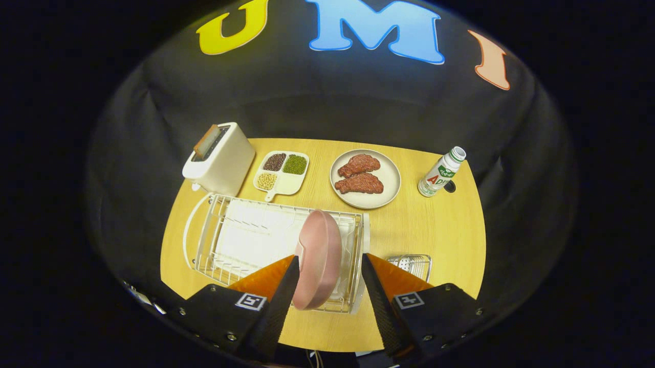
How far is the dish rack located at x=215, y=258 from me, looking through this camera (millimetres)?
Along the camera's viewing axis, the dish rack located at x=215, y=258 is 333 mm out.

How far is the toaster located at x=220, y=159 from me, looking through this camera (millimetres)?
Along the camera's viewing axis, the toaster located at x=220, y=159 is 342 mm out.

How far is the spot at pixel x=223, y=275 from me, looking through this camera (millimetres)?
Along the camera's viewing axis, the spot at pixel x=223, y=275 is 316 mm out.

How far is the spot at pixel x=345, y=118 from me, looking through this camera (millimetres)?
Along the camera's viewing axis, the spot at pixel x=345, y=118 is 463 mm out.

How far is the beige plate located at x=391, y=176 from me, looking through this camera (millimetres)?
Along the camera's viewing axis, the beige plate located at x=391, y=176 is 455 mm out.

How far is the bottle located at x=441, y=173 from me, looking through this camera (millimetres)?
Along the camera's viewing axis, the bottle located at x=441, y=173 is 326 mm out.

